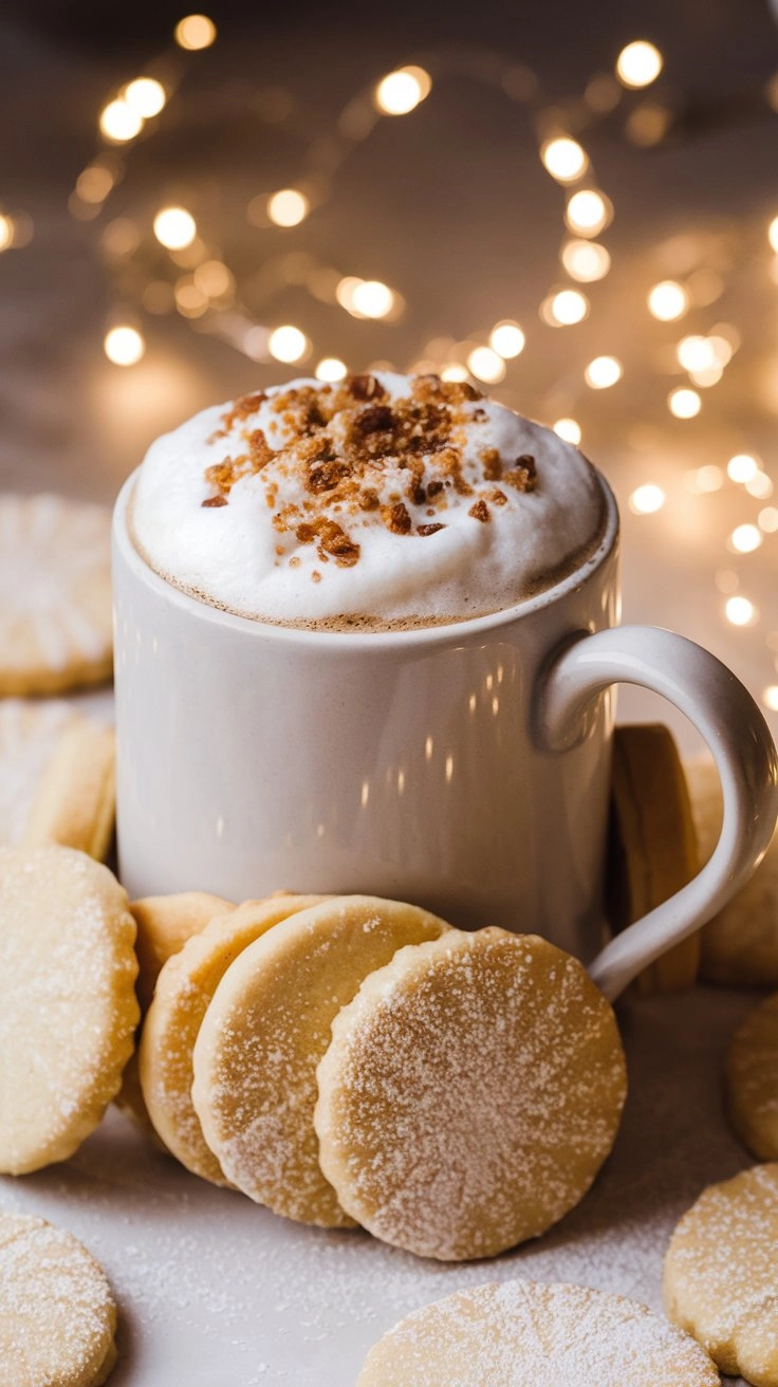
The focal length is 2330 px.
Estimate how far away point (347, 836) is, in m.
0.408
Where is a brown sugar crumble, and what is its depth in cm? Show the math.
Position in the image: (364, 459)
Opposite edges: (205, 470), (530, 457)
Size in the image = √((530 - 205)² + (470 - 457)²) = 325 px
True size ≈ 5.8 cm
Distance from the camera = focal length × true size / size in the image = 2330 × 5.8 / 325 = 41.6 cm
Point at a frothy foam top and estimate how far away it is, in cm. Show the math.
Position in the image: (365, 501)
Opposite edges: (132, 510), (603, 501)
Size in the image = √((603 - 132)² + (510 - 501)²) = 471 px
True size ≈ 8.2 cm
Distance from the camera = focal length × true size / size in the image = 2330 × 8.2 / 471 = 40.6 cm
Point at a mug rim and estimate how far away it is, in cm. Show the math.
Position in the image: (363, 636)
Opposite edges: (125, 562), (578, 587)
Size in the image = √((578 - 125)² + (587 - 562)²) = 454 px
True size ≈ 7.7 cm
Distance from the camera = focal length × true size / size in the image = 2330 × 7.7 / 454 = 39.5 cm
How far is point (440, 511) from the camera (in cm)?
40.3
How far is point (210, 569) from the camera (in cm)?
39.9
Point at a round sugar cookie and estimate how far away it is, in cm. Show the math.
Position in the image: (470, 1094)
Opposite edges: (385, 1241), (554, 947)
Size in the image = √((554 - 385)² + (1241 - 947)²) = 339 px
True size ≈ 5.9 cm
Distance from the camera = focal length × true size / size in the image = 2330 × 5.9 / 339 = 40.6 cm
